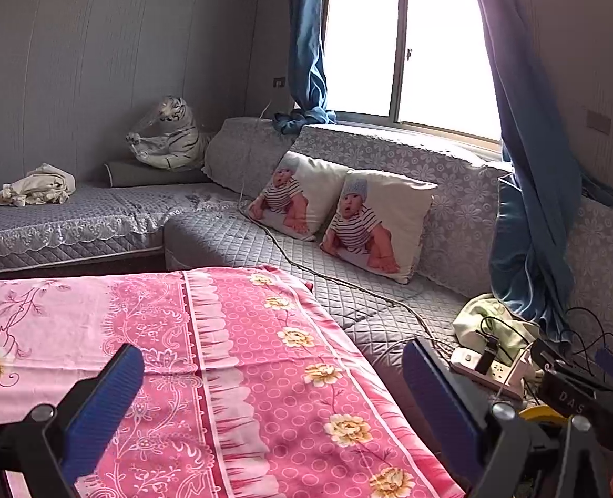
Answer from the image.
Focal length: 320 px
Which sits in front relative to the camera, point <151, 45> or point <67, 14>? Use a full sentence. Of point <151, 45> and point <67, 14>, nearest the camera position is point <67, 14>.
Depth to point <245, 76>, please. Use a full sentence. From where the picture was taken, point <245, 76> is about 242 centimetres away.
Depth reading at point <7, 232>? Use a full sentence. As far as I can tell, point <7, 232> is 89 centimetres from the camera.
